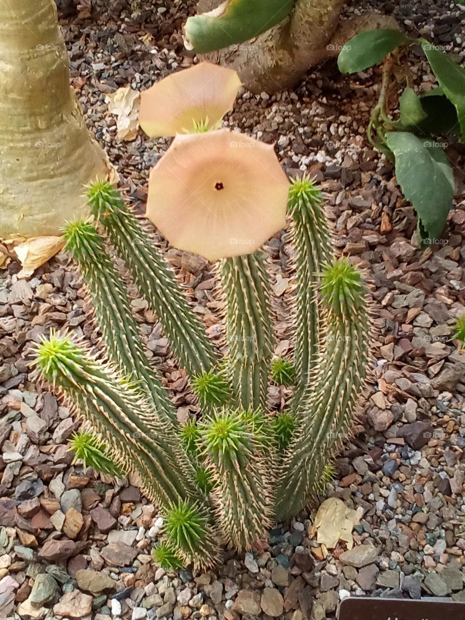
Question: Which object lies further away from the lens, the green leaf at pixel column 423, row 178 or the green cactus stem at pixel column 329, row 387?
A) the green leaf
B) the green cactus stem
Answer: A

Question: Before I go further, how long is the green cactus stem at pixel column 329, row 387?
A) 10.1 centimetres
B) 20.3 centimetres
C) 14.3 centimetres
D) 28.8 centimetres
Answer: C

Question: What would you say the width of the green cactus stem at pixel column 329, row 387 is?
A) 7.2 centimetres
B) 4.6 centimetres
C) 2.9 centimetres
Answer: C

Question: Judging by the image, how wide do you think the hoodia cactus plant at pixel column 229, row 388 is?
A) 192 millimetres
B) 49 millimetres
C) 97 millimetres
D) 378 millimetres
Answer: A

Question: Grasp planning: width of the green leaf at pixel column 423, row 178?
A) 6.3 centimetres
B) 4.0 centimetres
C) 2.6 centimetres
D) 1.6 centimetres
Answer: B

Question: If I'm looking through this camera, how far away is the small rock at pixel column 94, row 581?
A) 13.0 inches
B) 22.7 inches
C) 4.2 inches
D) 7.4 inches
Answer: B

